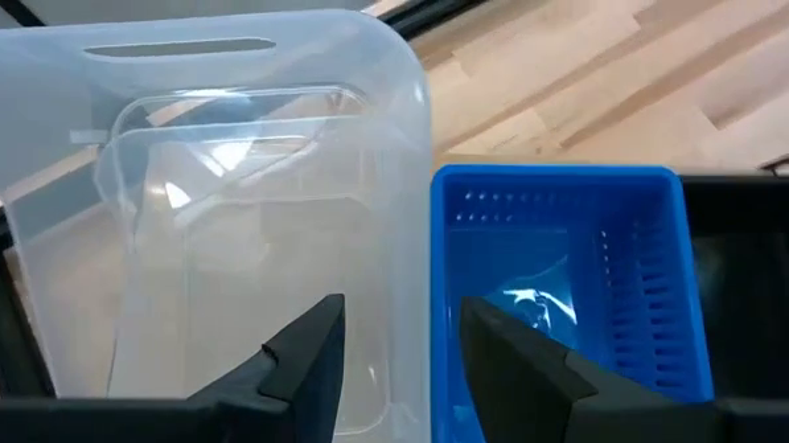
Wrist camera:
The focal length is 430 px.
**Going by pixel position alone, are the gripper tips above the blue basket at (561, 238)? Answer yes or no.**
no

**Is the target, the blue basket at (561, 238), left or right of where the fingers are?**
right

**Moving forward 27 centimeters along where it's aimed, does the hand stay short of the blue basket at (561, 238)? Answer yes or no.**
no

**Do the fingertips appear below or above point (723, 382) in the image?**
above

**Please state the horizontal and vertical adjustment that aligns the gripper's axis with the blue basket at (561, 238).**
right 10.5 centimeters, then down 3.1 centimeters

